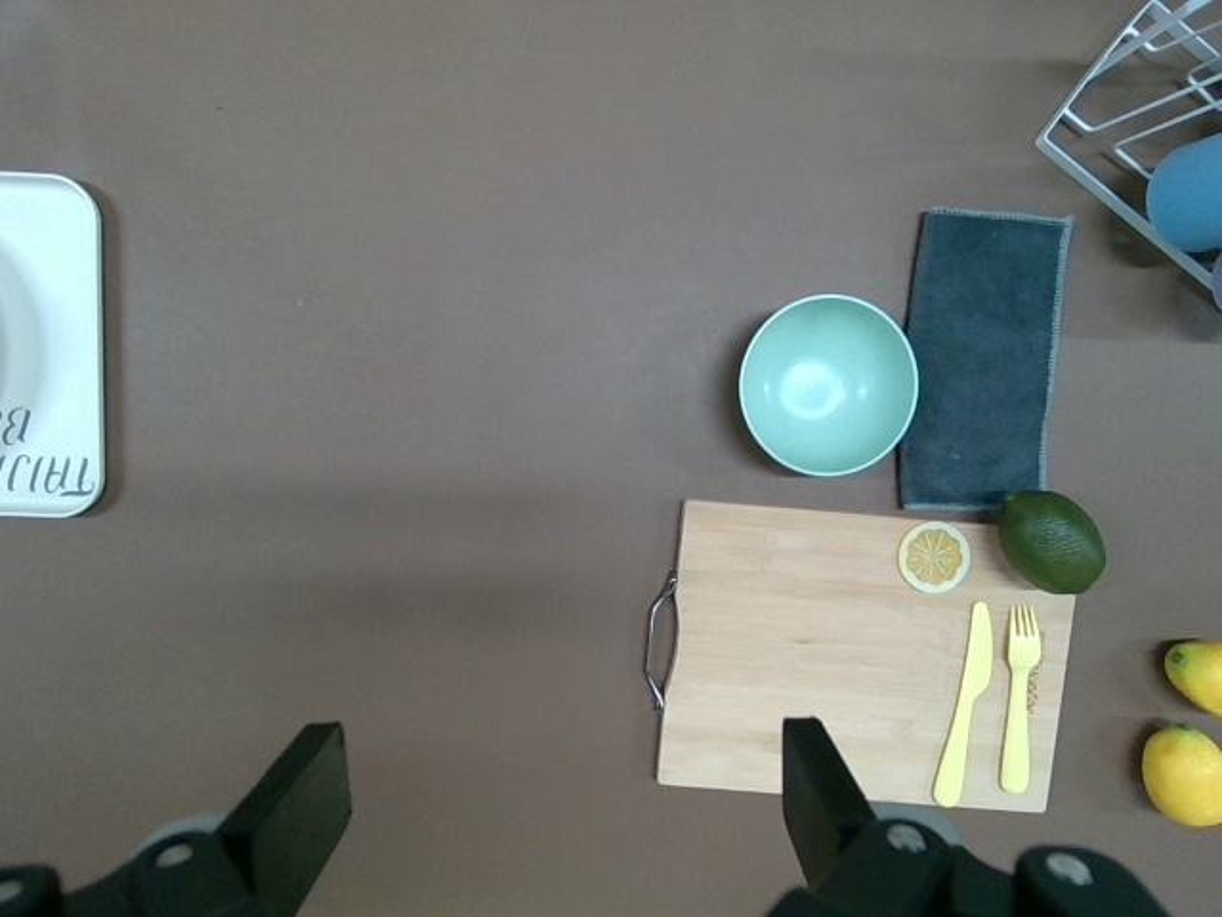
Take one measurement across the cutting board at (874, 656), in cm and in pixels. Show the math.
Actual span ≈ 32.0 cm
Edge pixels: (677, 641), (1063, 671)
Span in pixels = √((1063 - 677)² + (671 - 641)²) = 387 px
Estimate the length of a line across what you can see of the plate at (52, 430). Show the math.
Actual span ≈ 26.6 cm
Edge pixels: (52, 174), (52, 516)
Span in pixels = 516 - 174 = 342 px
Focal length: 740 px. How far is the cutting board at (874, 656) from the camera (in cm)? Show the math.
Distance from the camera = focal length · actual span / span in pixels = 740 · 32.0 / 387 = 61.2 cm
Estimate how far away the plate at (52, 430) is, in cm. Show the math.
Distance from the camera = focal length · actual span / span in pixels = 740 · 26.6 / 342 = 57.6 cm
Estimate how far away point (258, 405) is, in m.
0.58
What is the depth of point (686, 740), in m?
0.60
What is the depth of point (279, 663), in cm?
59.9
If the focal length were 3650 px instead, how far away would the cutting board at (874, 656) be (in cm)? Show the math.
Distance from the camera = focal length · actual span / span in pixels = 3650 · 32.0 / 387 = 301.8 cm
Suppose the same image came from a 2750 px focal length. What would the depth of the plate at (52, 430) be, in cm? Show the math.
Distance from the camera = focal length · actual span / span in pixels = 2750 · 26.6 / 342 = 213.9 cm
